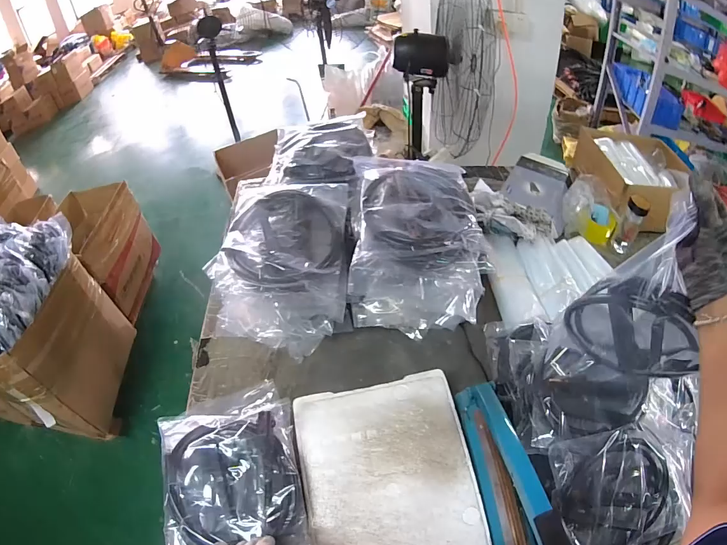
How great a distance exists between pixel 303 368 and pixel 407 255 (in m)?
0.32

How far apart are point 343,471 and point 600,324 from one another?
456 mm

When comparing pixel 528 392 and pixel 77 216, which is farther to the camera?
pixel 77 216

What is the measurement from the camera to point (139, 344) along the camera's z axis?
168.8 cm

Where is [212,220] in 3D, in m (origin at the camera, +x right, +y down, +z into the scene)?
(-0.915, -0.330, 2.259)

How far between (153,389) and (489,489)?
156.7 cm

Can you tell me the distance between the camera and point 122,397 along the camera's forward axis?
1507 mm

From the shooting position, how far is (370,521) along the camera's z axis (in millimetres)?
529

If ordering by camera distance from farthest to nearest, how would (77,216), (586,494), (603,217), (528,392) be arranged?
(77,216) → (603,217) → (528,392) → (586,494)

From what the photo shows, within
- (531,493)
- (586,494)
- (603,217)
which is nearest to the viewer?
(531,493)

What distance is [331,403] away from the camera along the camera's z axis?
26.82 inches

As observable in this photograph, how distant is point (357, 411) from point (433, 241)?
0.34 meters

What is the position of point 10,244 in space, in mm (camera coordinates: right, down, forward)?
(-1306, -133, 1012)

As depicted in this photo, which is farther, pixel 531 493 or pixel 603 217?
pixel 603 217

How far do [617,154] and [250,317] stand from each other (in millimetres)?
1254

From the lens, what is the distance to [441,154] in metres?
1.15

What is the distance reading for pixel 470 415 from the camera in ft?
2.09

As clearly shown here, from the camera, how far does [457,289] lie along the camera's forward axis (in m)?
0.73

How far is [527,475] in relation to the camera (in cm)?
45.9

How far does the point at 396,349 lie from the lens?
0.80m

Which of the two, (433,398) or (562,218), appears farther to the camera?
(562,218)

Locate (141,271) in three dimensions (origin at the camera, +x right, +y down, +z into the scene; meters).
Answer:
(-1.136, -0.018, 1.781)

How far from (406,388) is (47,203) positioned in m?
1.91
